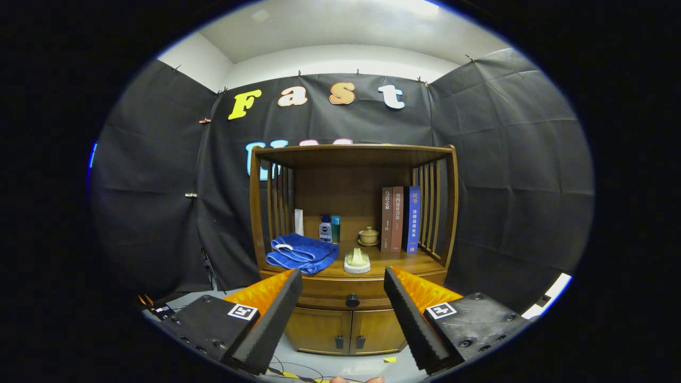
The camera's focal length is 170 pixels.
(1) Give the depth of the little lidded pot at x=369, y=235 relative to the camera.
a: 92.4 cm b: 64.5 cm c: 31.3 cm d: 44.9 cm
Solution: b: 64.5 cm
(2) What's the depth to the wooden cabinet at x=351, y=213?
a: 75.1 cm b: 39.8 cm
Solution: a: 75.1 cm
(3) How far does the camera sit from the folded blue towel at x=301, y=254?
a: 29.6 cm b: 18.7 cm c: 74.0 cm d: 46.8 cm
Solution: d: 46.8 cm
